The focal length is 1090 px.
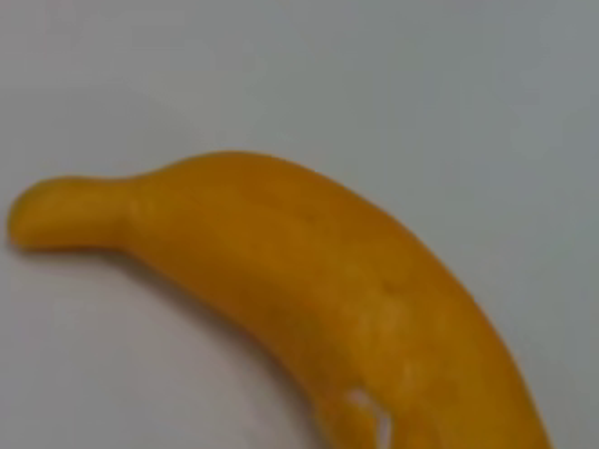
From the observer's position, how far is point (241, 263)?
0.229 meters

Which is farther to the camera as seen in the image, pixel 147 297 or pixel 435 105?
pixel 435 105

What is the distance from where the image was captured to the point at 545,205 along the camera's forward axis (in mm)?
306

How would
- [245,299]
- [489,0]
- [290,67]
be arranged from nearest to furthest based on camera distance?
1. [245,299]
2. [290,67]
3. [489,0]

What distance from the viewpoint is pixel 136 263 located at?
25.7 centimetres

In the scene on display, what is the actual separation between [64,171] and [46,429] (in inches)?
2.78

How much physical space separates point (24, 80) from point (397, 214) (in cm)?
10.4

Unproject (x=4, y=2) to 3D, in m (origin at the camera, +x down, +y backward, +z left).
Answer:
(-0.062, -0.302, 0.083)

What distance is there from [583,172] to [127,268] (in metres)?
0.139

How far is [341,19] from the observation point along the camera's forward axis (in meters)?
0.336

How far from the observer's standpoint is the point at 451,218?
0.964ft

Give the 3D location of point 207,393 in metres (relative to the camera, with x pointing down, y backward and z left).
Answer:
(0.037, -0.240, 0.020)

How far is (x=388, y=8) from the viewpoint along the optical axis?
346 millimetres

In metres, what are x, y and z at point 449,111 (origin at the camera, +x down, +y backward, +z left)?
(-0.033, -0.321, -0.044)

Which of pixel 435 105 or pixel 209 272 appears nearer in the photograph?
pixel 209 272

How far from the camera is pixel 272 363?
249 millimetres

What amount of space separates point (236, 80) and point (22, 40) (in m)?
0.060

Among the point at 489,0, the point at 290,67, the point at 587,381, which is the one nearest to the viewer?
the point at 587,381

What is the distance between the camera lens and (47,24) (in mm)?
300

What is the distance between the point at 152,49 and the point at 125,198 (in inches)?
2.99

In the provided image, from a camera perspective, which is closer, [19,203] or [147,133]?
[19,203]

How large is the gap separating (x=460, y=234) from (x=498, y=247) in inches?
0.41

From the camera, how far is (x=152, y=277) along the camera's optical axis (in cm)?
25.6
